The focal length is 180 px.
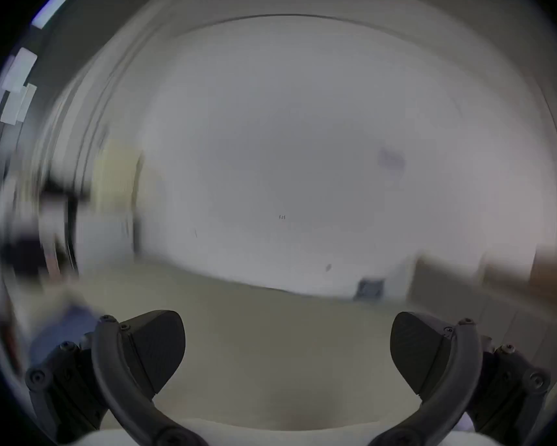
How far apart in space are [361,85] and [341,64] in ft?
0.789

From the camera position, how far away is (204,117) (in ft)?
4.119

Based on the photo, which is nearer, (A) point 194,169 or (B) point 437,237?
(B) point 437,237

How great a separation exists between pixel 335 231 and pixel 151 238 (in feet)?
5.114

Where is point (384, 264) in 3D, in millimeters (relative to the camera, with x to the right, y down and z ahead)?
(687, 273, 1057)

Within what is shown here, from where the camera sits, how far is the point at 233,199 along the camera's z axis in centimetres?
124.1

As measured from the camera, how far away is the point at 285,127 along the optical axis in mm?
1126

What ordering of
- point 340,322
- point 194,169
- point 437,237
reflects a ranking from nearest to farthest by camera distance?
point 340,322
point 437,237
point 194,169

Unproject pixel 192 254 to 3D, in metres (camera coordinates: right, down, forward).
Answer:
(-0.677, 0.242, 1.347)

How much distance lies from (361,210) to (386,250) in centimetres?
31.6

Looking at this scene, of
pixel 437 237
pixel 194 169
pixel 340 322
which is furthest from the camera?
pixel 194 169

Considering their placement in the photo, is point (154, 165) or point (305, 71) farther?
point (154, 165)

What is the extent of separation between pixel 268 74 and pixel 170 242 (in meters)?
1.555

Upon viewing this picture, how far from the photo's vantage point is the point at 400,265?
1.026 m

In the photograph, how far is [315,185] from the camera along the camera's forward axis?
1118 mm

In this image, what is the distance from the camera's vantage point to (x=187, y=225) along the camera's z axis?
4.394ft

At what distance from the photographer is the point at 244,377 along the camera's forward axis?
44.8 centimetres

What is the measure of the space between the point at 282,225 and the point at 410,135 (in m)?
1.083

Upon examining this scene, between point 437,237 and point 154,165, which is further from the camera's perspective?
point 154,165

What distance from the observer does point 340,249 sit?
1115 millimetres

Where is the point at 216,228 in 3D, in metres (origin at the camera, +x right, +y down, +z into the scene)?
(-0.450, 0.041, 1.285)

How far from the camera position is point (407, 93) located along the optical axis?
90.1cm

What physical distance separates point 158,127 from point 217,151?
0.804 metres
